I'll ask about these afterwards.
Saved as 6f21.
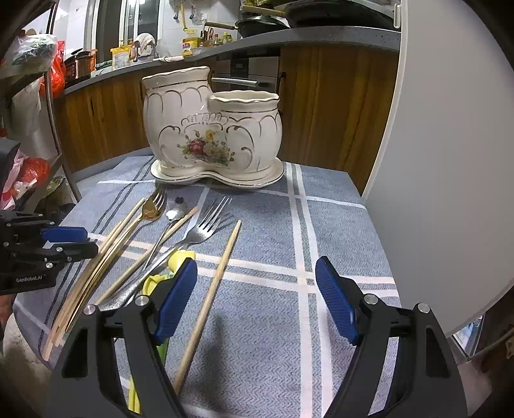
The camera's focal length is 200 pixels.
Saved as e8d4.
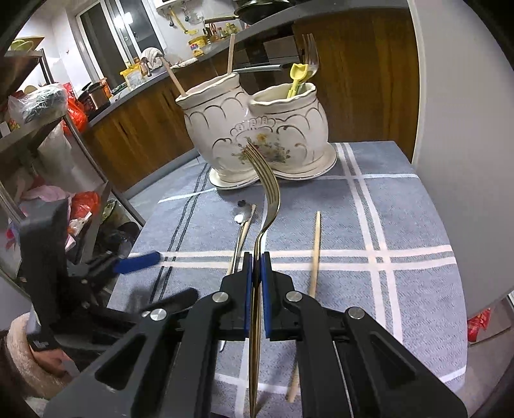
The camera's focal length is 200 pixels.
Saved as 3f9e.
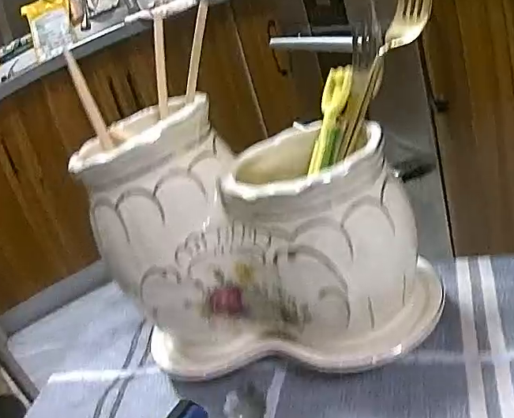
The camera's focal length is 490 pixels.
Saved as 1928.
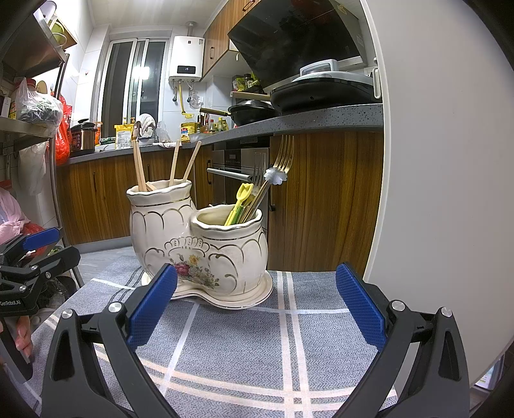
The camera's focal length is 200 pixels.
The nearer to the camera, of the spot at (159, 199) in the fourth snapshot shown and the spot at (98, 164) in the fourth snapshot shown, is the spot at (159, 199) in the fourth snapshot shown.
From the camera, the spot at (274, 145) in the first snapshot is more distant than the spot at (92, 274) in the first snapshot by 75 mm.
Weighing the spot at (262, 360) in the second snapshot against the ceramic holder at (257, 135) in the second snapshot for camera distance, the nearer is the spot at (262, 360) in the second snapshot.
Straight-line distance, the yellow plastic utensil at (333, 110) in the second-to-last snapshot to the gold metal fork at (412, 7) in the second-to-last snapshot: 68 mm.
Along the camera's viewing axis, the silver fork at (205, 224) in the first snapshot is 208 mm out.
